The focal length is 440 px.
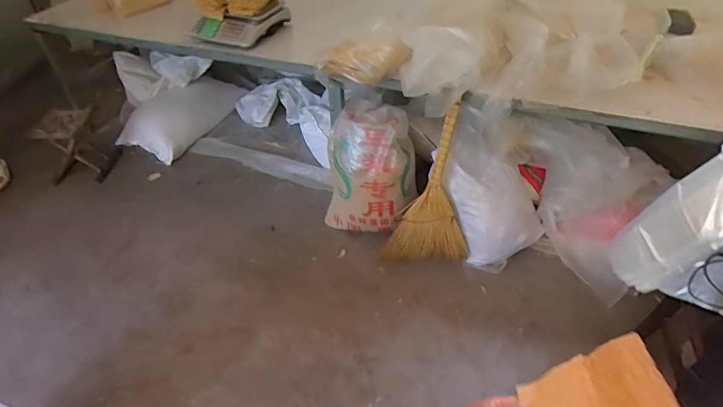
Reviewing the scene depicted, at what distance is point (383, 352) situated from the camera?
1.66m

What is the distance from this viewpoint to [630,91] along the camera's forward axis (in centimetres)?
139.7

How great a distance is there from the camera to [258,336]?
1758 millimetres

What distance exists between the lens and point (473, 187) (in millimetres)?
1659

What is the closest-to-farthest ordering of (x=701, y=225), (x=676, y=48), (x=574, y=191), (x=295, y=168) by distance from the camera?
1. (x=701, y=225)
2. (x=676, y=48)
3. (x=574, y=191)
4. (x=295, y=168)

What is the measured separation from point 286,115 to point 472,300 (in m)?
1.64

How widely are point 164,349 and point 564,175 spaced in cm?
166.6

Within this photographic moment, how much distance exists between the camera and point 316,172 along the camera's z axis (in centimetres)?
239.5

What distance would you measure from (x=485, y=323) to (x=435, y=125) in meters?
0.97

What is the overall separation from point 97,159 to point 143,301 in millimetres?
839

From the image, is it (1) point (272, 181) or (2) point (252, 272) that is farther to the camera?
(1) point (272, 181)

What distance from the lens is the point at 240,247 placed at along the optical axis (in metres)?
2.02

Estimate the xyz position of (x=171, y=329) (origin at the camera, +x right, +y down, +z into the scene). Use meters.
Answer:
(-0.716, 0.477, 1.652)

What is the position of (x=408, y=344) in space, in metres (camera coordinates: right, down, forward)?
(0.180, 0.538, 1.673)

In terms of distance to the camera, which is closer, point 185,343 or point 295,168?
point 185,343

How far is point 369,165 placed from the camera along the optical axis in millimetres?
1758

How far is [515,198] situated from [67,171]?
7.259 ft

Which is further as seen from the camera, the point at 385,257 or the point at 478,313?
the point at 385,257

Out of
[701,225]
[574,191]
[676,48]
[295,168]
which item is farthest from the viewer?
[295,168]

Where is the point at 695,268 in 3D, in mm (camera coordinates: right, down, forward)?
(836, 164, 1098)

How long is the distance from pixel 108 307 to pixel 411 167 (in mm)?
1385

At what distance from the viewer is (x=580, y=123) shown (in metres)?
1.56

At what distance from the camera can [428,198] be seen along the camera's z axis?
5.665 feet
